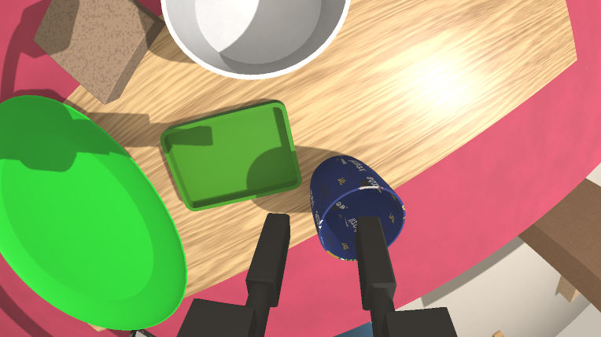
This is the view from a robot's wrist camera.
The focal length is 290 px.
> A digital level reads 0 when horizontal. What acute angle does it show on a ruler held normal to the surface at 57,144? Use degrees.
about 90 degrees
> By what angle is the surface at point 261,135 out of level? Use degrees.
about 0 degrees
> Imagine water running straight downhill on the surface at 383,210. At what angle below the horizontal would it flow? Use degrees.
about 87 degrees
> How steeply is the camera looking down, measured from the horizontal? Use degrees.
about 65 degrees
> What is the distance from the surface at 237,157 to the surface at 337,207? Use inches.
about 3 inches
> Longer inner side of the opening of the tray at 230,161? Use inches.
about 3 inches
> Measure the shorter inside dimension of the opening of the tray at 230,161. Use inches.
about 2 inches
